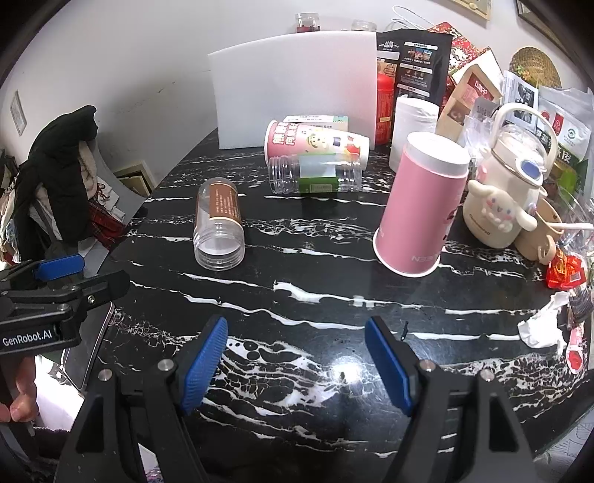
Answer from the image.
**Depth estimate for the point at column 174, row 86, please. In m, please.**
Roughly 0.53 m.

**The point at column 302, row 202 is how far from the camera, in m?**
Around 0.33 m.

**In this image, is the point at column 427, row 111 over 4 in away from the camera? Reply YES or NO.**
YES

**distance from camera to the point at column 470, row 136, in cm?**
Roughly 24 cm from the viewpoint.

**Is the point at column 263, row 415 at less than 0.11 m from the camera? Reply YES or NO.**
NO

